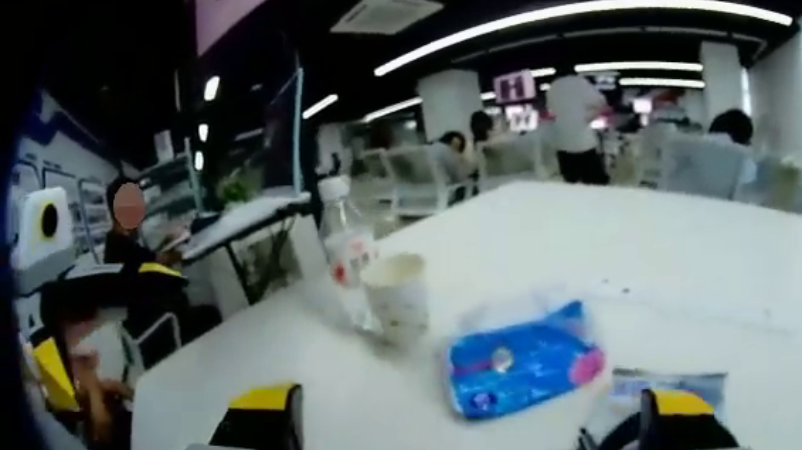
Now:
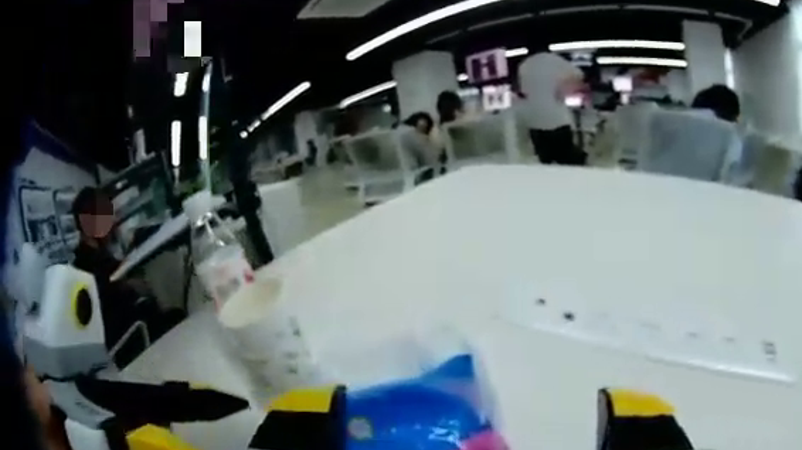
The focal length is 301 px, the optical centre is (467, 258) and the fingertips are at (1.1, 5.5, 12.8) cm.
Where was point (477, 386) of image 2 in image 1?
[584, 322]
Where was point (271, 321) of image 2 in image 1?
[417, 284]
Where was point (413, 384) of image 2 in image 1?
[540, 323]
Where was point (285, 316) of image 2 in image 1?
[425, 281]
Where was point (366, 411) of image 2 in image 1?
[508, 342]
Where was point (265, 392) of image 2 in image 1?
[386, 351]
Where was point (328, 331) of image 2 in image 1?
[435, 301]
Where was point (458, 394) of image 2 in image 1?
[569, 329]
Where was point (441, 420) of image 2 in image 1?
[560, 347]
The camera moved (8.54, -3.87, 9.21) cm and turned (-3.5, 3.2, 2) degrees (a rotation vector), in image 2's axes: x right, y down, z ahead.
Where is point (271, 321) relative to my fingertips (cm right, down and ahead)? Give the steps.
Same point in image 1: (417, 284)
Lens distortion: too large to triangulate
Depth: about 18.3 cm
Right of the camera: about -14.5 cm
Down from the camera: about 4.7 cm
From the fingertips = (right, down, depth) - fingertips = (-14.5, 4.7, 18.3) - (1.1, 5.5, 12.8) = (-15.6, -0.8, 5.5) cm
Between the fingers? no
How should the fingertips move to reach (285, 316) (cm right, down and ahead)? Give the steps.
Same point in image 1: (425, 281)
Lens distortion: too large to triangulate
Depth: about 19.9 cm
Right of the camera: about -14.1 cm
Down from the camera: about 4.5 cm
From the fingertips = (right, down, depth) - fingertips = (-14.1, 4.5, 19.9) - (1.1, 5.5, 12.8) = (-15.2, -1.0, 7.1) cm
Between the fingers? no
